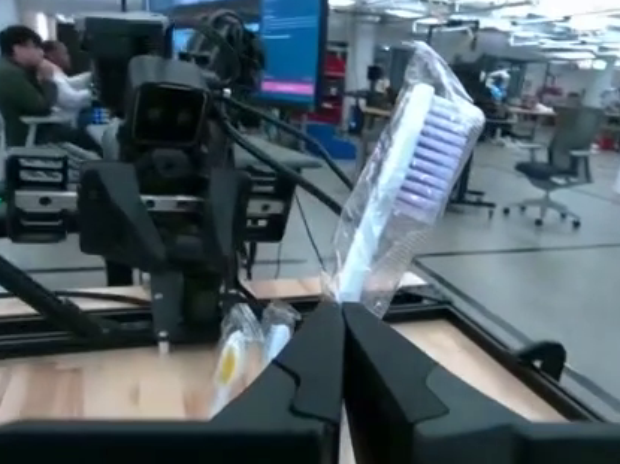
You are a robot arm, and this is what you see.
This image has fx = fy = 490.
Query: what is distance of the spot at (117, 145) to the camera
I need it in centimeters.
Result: 32
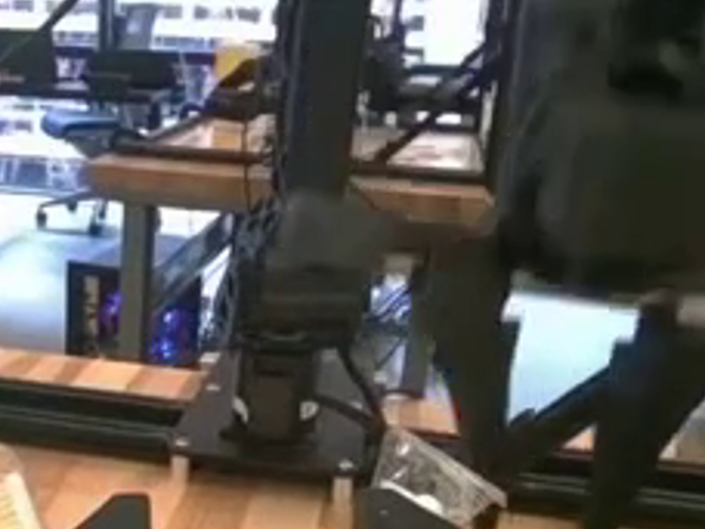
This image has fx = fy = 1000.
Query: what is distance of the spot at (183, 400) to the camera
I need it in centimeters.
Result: 74
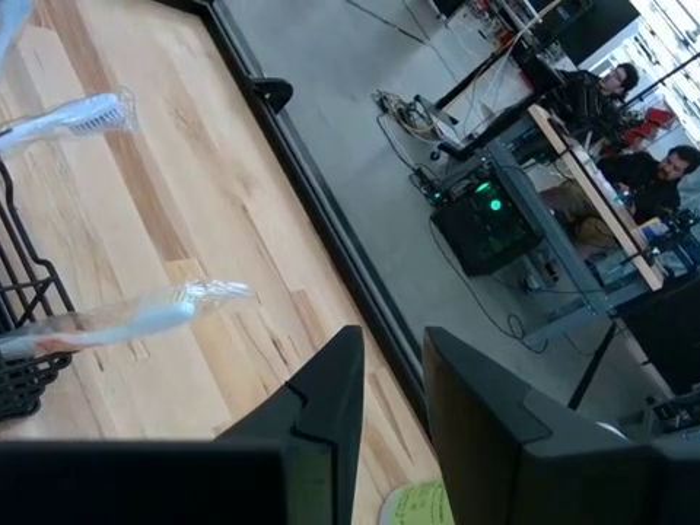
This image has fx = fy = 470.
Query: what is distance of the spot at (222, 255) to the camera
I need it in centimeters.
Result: 47
